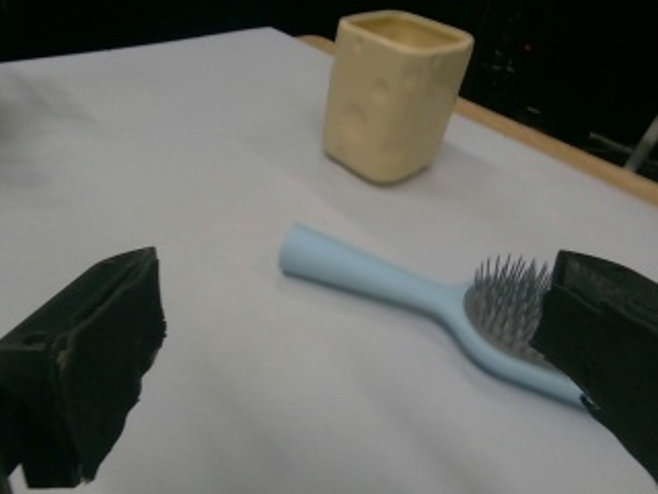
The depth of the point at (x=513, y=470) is 20.6 cm.
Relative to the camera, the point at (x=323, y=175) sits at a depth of 37.4 cm.
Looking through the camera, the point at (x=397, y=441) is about 20.9 cm away.
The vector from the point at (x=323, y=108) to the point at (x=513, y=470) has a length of 37.9 cm.
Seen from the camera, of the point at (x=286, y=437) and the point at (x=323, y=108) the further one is the point at (x=323, y=108).
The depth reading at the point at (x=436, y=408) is 22.5 cm.
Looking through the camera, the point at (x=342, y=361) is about 23.8 cm away.
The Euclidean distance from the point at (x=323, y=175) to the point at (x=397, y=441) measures 22.6 cm.
